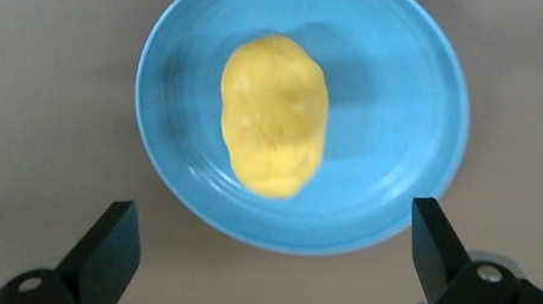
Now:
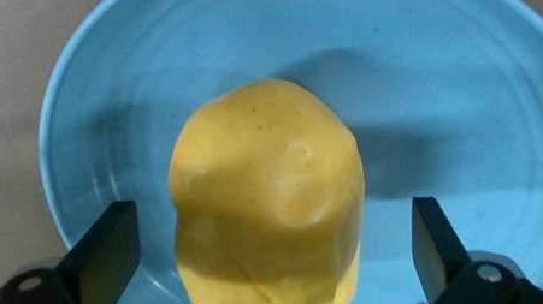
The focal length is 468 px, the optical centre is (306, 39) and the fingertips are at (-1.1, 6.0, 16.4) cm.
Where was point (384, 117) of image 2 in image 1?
[339, 59]
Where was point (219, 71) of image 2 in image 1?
[244, 34]
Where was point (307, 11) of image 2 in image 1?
out of view
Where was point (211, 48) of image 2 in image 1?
[240, 20]
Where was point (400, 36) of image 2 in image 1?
[349, 15]
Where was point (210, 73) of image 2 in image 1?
[238, 36]
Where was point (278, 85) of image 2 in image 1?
[281, 38]
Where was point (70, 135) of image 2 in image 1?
[153, 70]
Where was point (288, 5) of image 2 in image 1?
out of view
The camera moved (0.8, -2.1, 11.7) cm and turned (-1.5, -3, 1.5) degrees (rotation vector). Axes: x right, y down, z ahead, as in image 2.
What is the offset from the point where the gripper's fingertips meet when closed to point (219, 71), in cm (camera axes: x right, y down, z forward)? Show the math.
In image 1: (244, 34)
Lens distortion: small
Without the rotation = (244, 34) rotated by (1.5, 3, -1.5) degrees = (268, 23)
Disparity in x = 268 - 219 = 49 px
Pixels from centre = 268 - 306 = -38 px
Depth = (focal length * move right - pixels from centre * move ahead) / disparity = (468 * 0.8 - (-38) * 11.7) / 49 = (374.4 - (-444.6)) / 49 = 819 / 49 = 16.7 cm
Right of the camera = (x - centre x) * depth / focal length = (219 - 306) * 16.7 / 468 = -3.1 cm
Down from the camera = (y - centre y) * depth / focal length = (71 - 39) * 16.7 / 468 = 1.1 cm
From the fingertips = (right, down, depth) - fingertips = (-3.1, 1.1, 16.7) - (-1.1, 6.0, 16.4) = (-2.0, -4.9, 0.3) cm
Between the fingers? no
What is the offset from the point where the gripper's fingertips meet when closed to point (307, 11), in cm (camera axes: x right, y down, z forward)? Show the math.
In image 1: out of view, so can't triangulate
Depth by eye ≈ 15.2 cm
Right of the camera = (x - centre x) * depth / focal length = (307 - 306) * 15.2 / 468 = 0.0 cm
Down from the camera = (y - centre y) * depth / focal length = (11 - 39) * 15.2 / 468 = -0.9 cm
From the fingertips = (right, down, depth) - fingertips = (0.0, -0.9, 15.2) - (-1.1, 6.0, 16.4) = (1.1, -6.9, -1.2) cm
Between the fingers? no
